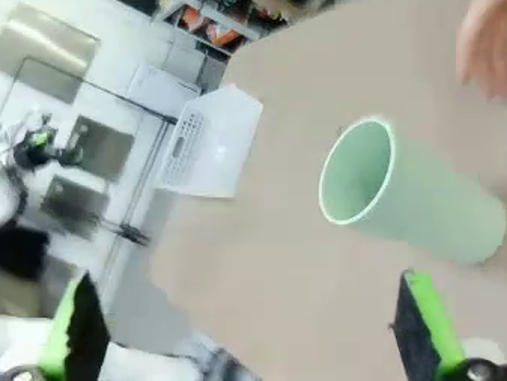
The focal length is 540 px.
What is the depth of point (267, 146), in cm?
94.8
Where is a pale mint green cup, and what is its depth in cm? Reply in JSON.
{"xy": [400, 190], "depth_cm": 37.3}
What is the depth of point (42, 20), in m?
4.101
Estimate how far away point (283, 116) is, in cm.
93.8
